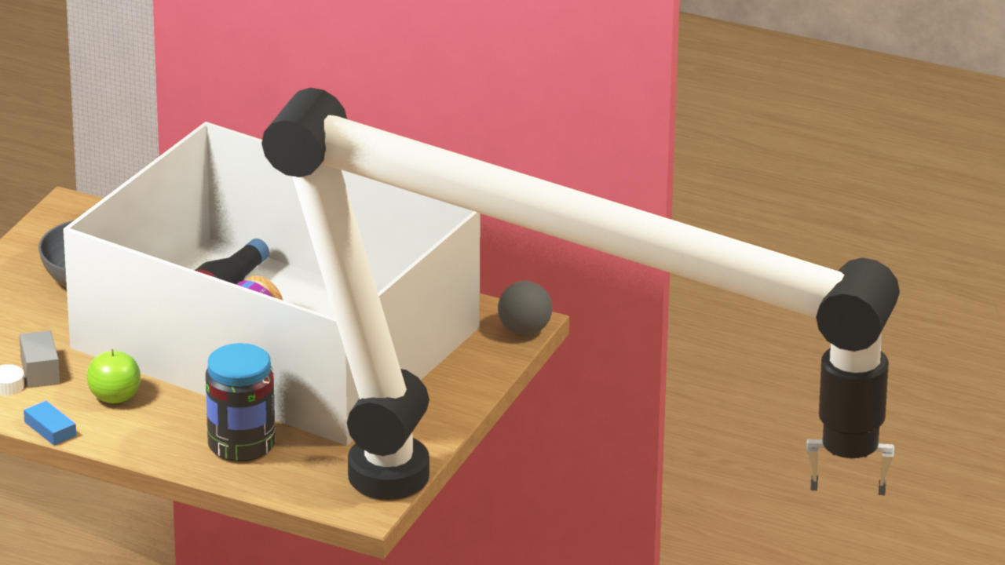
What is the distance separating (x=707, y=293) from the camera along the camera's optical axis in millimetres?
6742

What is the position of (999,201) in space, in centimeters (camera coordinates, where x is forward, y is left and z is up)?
(699.1, -82.7, 13.5)

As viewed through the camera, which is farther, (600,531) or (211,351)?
(600,531)

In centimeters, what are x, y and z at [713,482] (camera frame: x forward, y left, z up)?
(629.6, -31.6, -29.9)

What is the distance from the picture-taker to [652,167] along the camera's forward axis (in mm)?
5378

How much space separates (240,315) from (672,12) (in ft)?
2.348

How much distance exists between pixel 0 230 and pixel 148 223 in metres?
1.749

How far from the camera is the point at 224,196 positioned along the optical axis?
5.275 metres

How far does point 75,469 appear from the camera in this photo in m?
4.933

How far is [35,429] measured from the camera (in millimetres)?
4956

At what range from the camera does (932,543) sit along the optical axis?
20.237 feet

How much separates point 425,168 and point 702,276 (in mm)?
329

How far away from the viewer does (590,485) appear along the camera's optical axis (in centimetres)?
568.2

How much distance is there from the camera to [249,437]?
488.6 cm

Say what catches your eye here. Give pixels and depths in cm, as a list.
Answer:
- block [39,359]: 502.2 cm
- ball [524,308]: 510.0 cm

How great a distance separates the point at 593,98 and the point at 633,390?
1.426ft

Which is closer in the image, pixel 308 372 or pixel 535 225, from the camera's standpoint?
pixel 535 225

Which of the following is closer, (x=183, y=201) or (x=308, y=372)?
(x=308, y=372)
